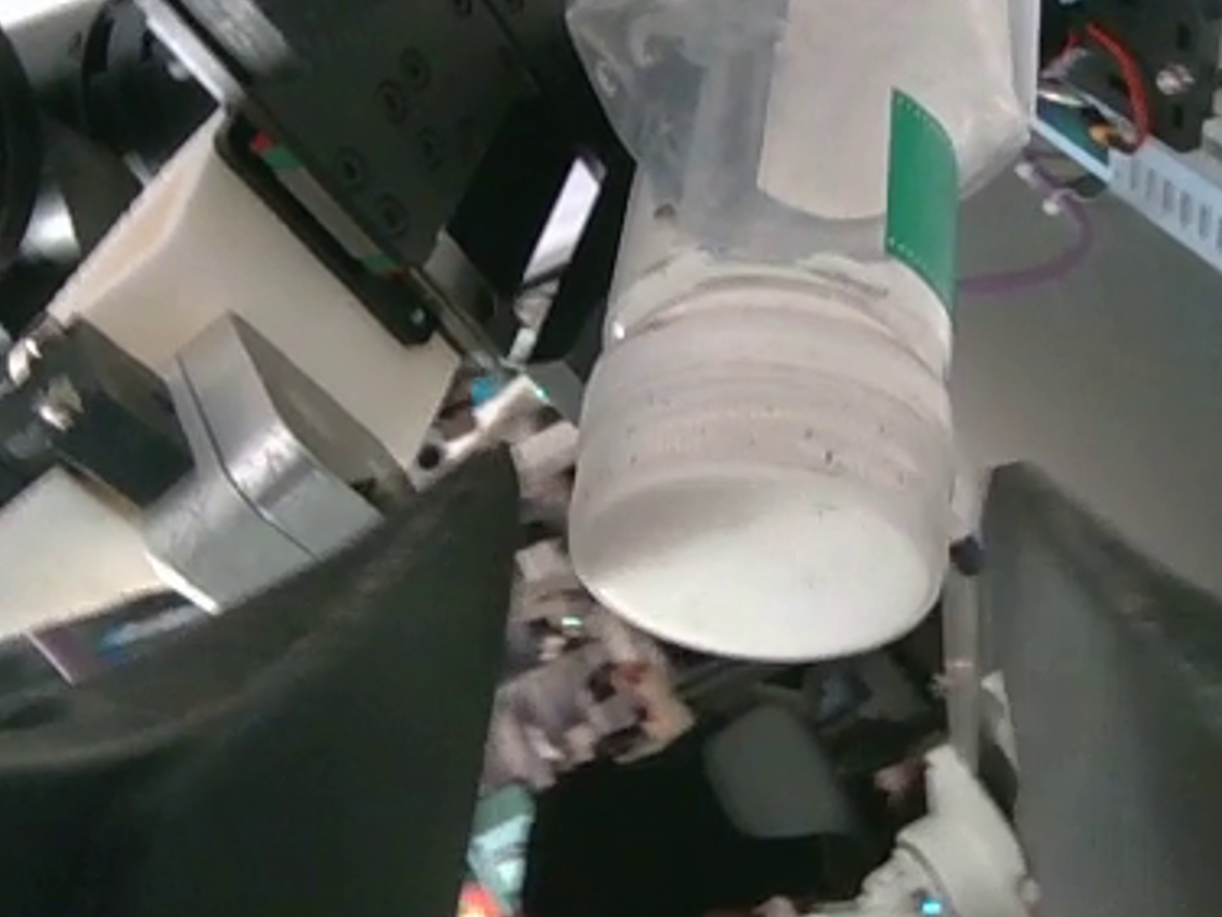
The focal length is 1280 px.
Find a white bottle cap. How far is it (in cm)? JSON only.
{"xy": [762, 515], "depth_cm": 12.2}
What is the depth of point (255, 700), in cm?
7.2
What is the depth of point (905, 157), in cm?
14.9
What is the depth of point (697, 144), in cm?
15.3
